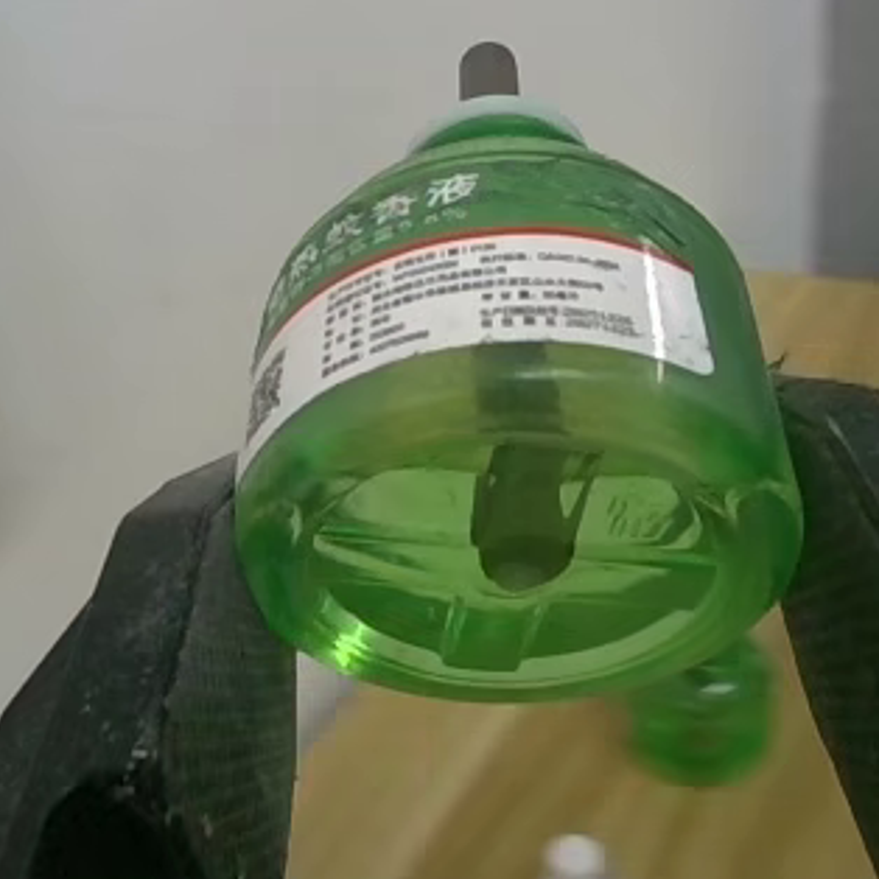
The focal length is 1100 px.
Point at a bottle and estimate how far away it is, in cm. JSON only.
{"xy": [516, 474], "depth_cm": 7.9}
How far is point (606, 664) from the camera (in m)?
0.096
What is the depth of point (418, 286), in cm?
8.1
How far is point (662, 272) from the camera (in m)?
0.083
